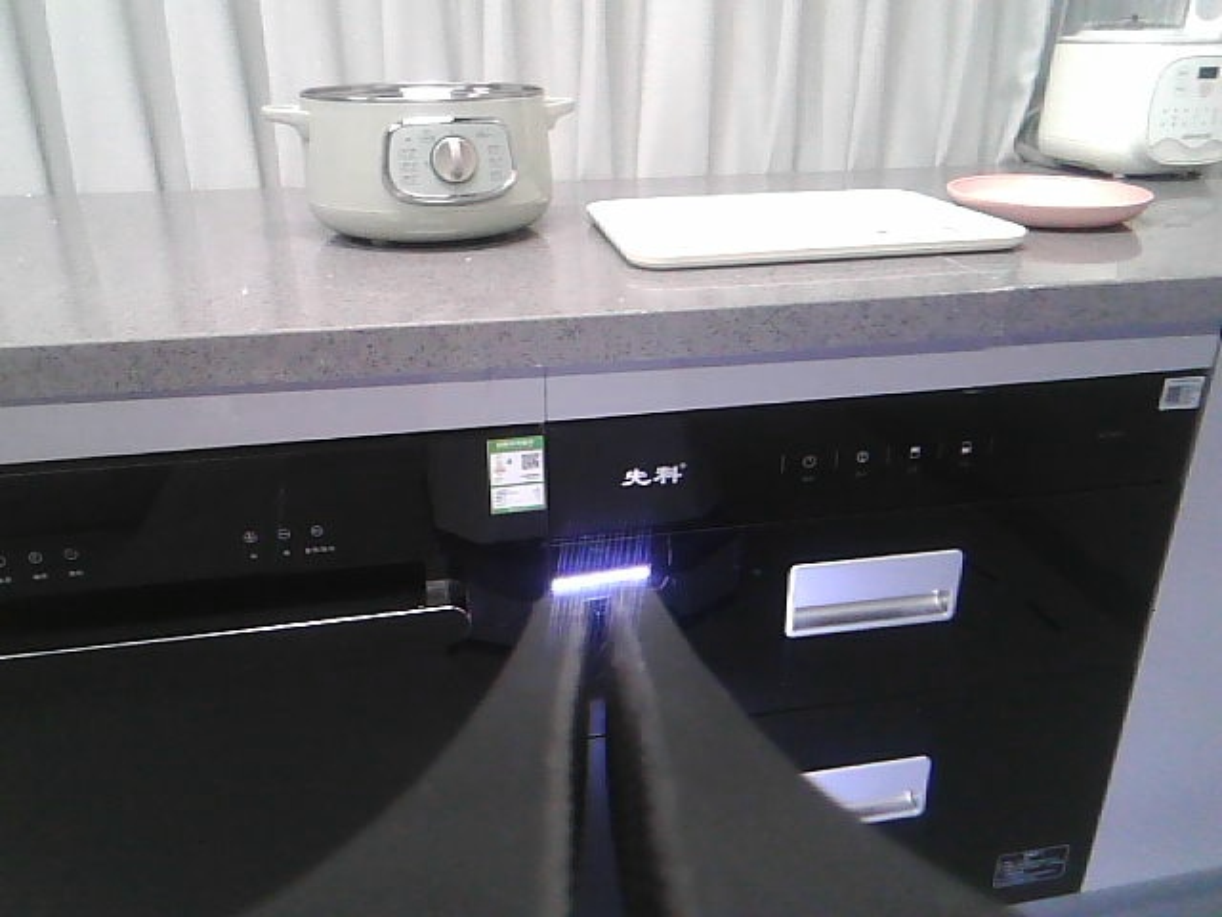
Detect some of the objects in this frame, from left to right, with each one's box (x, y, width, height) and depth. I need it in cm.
black built-in appliance: [0, 357, 1205, 560], 76.7 cm
beige electric cooking pot: [262, 82, 311, 161], 82.6 cm
pink plate: [947, 174, 206, 55], 104.1 cm
white rice cooker: [1037, 17, 185, 159], 118.5 cm

